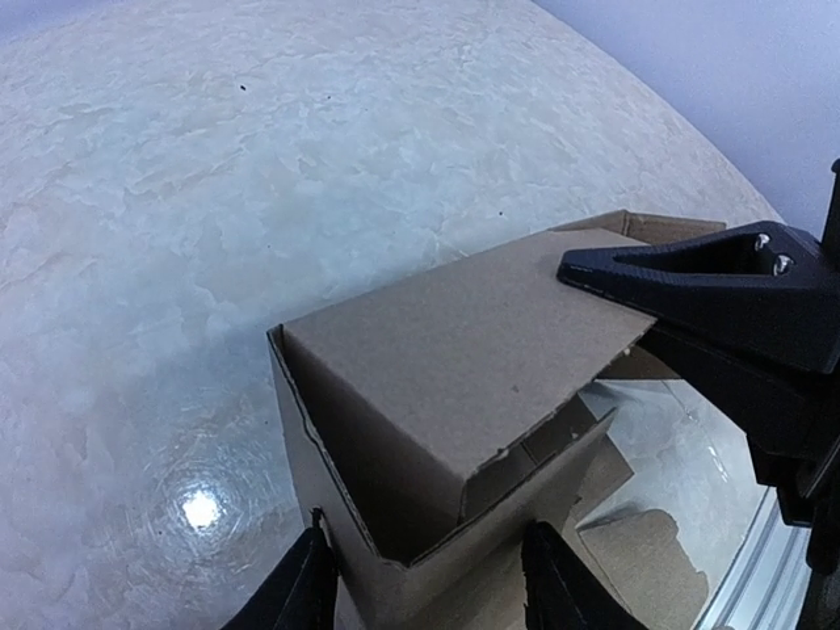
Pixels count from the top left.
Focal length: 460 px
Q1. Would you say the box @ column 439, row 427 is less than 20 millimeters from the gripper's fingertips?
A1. no

